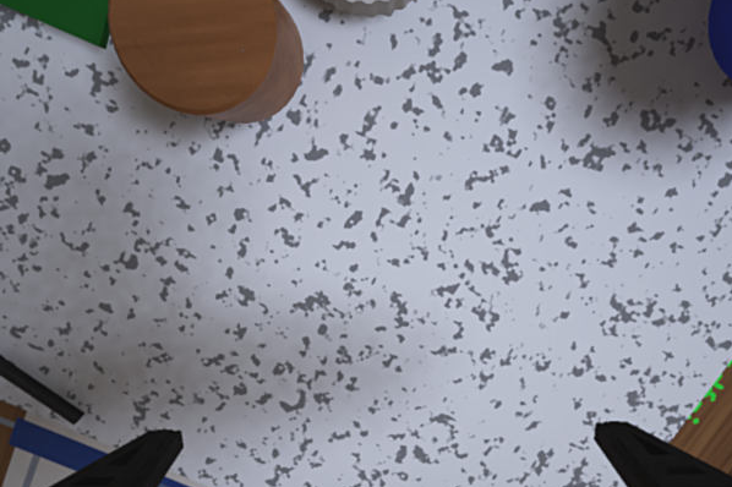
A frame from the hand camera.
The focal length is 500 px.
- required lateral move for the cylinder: Left.
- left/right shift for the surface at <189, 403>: Left 8.8 cm.
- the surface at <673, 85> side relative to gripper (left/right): Right.
